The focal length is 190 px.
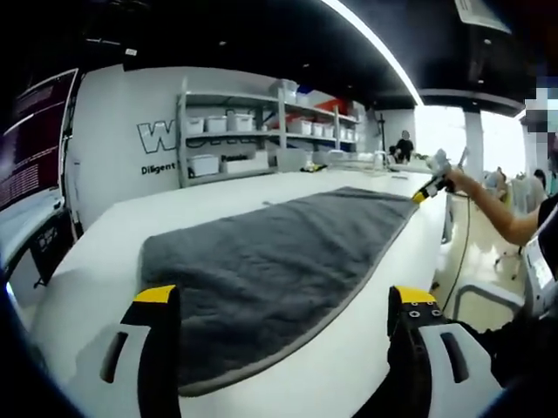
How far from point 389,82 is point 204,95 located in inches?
172.96

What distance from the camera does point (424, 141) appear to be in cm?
412.2

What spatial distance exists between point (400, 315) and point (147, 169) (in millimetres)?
2855

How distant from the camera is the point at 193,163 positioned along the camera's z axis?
2.169m

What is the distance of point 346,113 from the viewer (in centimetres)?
461.6

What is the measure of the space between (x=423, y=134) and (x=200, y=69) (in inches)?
233.95

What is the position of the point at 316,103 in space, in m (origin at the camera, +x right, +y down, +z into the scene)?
(0.855, -2.647, 4.072)

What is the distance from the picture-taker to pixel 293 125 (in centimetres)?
317.8

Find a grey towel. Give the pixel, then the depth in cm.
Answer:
[270, 261], 23.7 cm

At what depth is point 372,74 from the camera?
10.224 ft

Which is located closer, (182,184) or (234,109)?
(182,184)

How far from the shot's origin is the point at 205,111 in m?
2.441

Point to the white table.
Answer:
[105, 252]

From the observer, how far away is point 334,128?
3556mm

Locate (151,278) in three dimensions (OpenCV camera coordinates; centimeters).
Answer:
(-17.4, 9.2, 18.6)

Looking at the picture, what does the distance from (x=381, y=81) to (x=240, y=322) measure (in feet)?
17.411

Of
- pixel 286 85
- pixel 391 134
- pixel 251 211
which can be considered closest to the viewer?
pixel 251 211

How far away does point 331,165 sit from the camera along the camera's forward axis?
150.8 cm

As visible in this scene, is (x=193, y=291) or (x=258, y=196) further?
(x=258, y=196)
